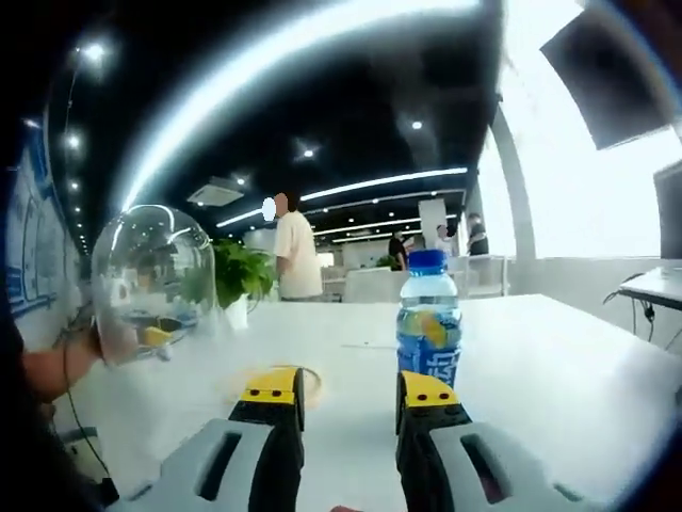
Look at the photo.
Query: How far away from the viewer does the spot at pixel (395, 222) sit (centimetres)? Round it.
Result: Depth: 523 centimetres.
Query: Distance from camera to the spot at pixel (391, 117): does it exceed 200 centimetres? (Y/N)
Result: Y
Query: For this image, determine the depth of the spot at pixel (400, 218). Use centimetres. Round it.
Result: Depth: 525 centimetres.
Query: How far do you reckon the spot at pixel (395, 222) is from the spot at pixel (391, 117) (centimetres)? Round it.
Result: Straight line: 295 centimetres.
